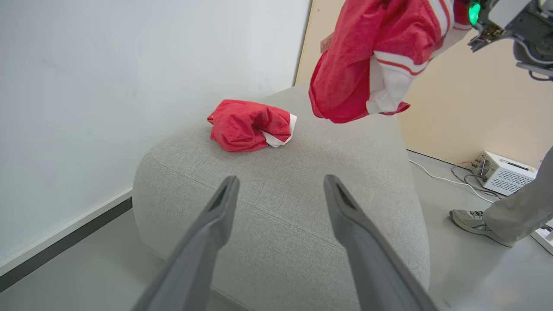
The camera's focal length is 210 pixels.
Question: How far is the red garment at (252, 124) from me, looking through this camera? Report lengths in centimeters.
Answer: 38.0 centimeters

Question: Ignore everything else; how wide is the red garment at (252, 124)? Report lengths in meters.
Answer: 0.089 meters

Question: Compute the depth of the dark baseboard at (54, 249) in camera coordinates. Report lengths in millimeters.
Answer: 488 millimeters

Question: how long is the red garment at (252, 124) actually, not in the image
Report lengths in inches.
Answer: 6.0 inches

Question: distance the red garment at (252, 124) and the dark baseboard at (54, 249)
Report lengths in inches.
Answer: 23.1 inches

